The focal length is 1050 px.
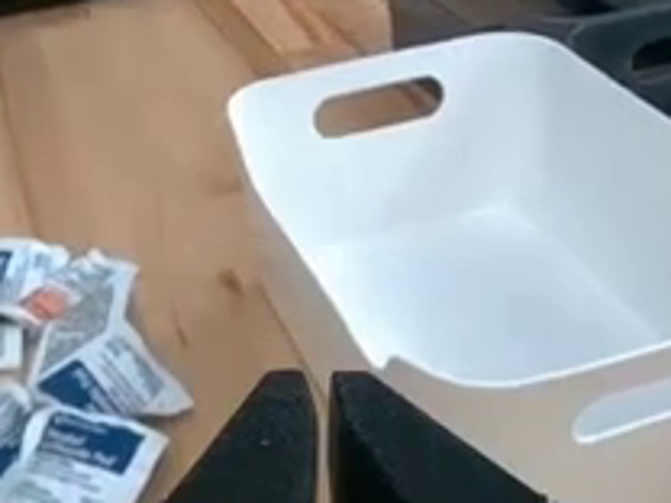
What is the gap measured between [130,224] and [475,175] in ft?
0.515

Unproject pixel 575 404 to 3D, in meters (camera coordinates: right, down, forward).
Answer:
(0.059, 0.038, 0.269)

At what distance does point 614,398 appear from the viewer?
281 mm

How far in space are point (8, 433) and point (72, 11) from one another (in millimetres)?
428

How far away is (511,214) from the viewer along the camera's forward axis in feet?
1.505

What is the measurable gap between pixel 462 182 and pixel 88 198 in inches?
7.01

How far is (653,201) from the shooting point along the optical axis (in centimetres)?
37.7

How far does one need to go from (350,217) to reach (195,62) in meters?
0.231

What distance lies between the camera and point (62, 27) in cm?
69.0

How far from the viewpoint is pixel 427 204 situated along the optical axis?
0.454 m

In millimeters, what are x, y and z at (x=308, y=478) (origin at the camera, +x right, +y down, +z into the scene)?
(-2, 17, 81)

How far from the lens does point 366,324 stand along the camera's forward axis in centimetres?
40.6

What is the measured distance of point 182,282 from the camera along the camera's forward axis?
438 mm

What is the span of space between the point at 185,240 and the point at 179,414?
0.384 feet

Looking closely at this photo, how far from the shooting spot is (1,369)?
0.390m

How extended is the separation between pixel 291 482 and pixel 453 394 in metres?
0.184

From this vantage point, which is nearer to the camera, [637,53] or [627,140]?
[627,140]

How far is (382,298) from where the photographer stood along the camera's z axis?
16.53 inches

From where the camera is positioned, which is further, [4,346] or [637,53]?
[637,53]

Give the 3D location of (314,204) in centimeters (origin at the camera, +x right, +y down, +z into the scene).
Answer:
(-1.0, -1.9, 43.4)
